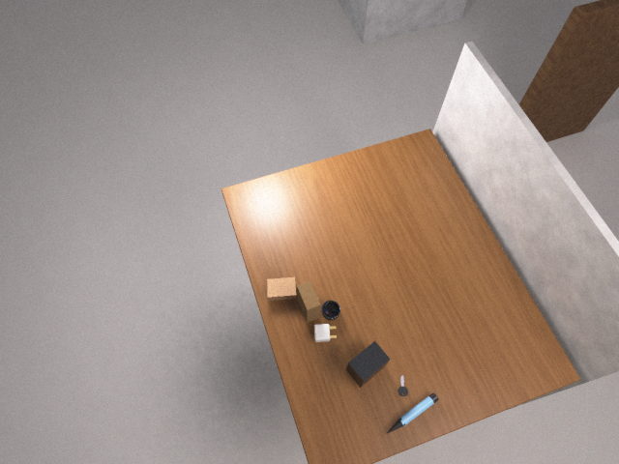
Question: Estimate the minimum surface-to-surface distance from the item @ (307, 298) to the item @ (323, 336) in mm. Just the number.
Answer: 16

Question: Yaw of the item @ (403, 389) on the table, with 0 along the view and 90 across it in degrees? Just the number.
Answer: 3

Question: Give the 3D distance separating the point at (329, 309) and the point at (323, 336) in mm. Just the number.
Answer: 78

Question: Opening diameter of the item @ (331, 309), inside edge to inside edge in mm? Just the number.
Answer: 41

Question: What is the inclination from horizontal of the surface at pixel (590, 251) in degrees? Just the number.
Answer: 90

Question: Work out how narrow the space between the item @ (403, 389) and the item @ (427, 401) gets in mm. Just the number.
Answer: 29

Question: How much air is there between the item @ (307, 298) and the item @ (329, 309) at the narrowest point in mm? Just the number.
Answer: 7

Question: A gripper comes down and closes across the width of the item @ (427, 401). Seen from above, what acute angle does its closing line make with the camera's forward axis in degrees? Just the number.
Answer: 34

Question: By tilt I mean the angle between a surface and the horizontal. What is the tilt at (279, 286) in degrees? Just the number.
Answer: 24

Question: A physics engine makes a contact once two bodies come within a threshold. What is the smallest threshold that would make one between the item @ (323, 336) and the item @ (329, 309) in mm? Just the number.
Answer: 13

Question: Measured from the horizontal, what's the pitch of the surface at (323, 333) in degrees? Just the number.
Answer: 1

